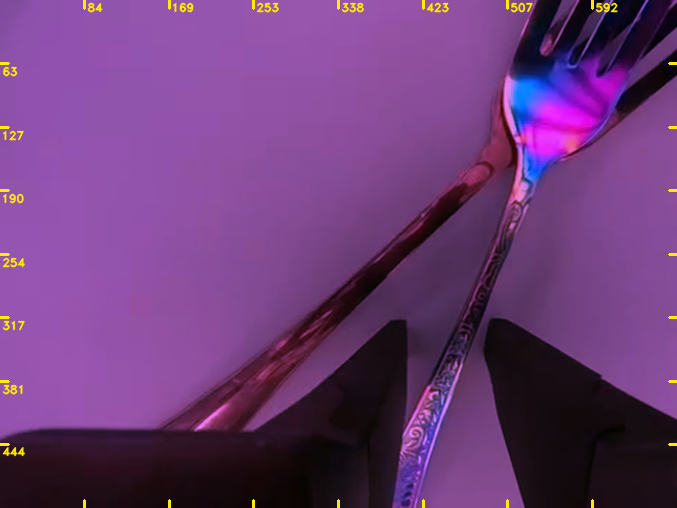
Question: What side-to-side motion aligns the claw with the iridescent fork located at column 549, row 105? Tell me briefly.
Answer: 2.0 cm to the right, roughly.

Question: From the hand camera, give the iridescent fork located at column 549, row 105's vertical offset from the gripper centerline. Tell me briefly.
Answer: Around 5.3 cm up, I think.

